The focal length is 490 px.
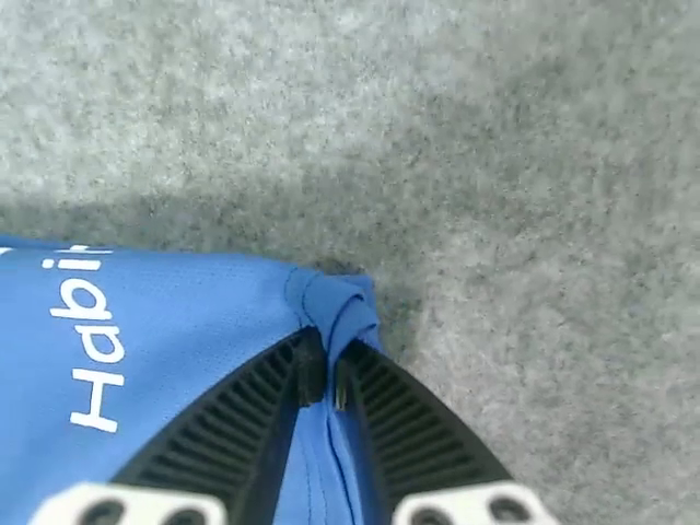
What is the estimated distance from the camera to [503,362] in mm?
173

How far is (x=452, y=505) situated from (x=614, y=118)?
5.17 inches

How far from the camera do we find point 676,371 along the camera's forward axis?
17.3 centimetres

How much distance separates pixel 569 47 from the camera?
15.1 cm

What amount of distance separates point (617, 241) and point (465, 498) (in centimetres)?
11.9

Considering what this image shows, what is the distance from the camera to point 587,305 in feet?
0.552

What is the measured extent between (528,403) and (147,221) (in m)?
0.147

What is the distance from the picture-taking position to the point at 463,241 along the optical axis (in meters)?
0.165

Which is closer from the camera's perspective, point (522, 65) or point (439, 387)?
point (522, 65)

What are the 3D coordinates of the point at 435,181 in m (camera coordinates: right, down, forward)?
(0.024, -0.027, 0.161)

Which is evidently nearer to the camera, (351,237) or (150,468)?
(150,468)

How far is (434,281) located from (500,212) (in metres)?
0.031

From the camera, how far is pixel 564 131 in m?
0.156

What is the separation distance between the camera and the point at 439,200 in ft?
0.532

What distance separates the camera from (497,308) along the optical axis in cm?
16.9

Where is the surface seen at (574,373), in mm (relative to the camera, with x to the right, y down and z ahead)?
(75, 39, 174)

